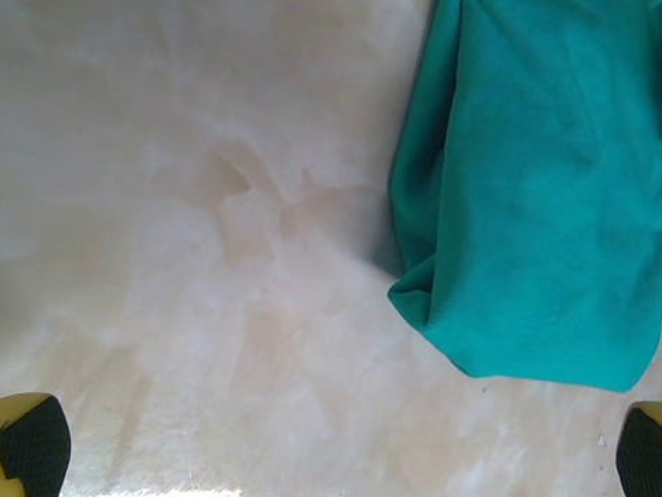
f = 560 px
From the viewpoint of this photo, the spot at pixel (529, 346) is 6.8 inches away.
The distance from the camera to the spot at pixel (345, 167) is 6.2 inches.
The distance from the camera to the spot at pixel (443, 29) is 6.4 inches.
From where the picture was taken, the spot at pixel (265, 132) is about 5.5 inches away.
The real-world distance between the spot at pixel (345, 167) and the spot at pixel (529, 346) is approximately 3.2 inches.
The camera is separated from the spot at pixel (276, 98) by 5.5 inches.
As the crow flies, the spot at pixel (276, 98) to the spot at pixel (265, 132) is 0.4 inches.
